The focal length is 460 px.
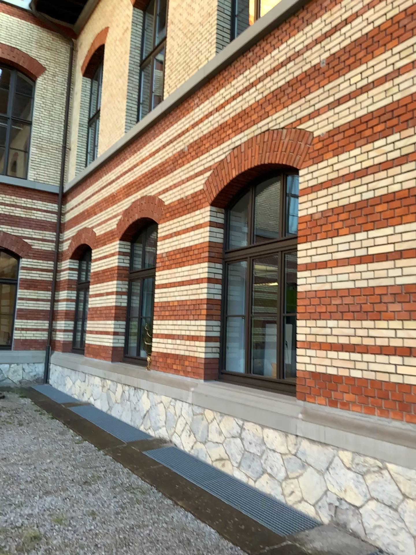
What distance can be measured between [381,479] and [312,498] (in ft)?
2.65

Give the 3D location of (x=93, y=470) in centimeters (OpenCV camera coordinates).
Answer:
(-123, 215, 498)

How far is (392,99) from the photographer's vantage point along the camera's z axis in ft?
12.8

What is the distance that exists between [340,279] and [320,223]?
2.02 feet

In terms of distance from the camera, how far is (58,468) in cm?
498

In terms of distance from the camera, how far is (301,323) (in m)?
4.57

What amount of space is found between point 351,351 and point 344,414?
0.55 m

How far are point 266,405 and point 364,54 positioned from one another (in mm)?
3517

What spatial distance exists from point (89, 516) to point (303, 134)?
4115 millimetres

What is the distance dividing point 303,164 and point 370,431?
2.62 m

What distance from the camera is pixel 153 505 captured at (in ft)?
13.7

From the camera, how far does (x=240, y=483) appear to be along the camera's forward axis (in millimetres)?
4656

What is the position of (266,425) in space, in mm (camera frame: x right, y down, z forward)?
(595, 1537, 4613)

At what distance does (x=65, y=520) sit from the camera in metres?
3.79

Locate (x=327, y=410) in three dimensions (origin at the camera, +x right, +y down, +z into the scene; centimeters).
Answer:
(109, 125, 416)

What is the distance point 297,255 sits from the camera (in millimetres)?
4703

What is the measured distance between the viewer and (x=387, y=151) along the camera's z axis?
12.8ft

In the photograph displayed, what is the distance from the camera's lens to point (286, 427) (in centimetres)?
443
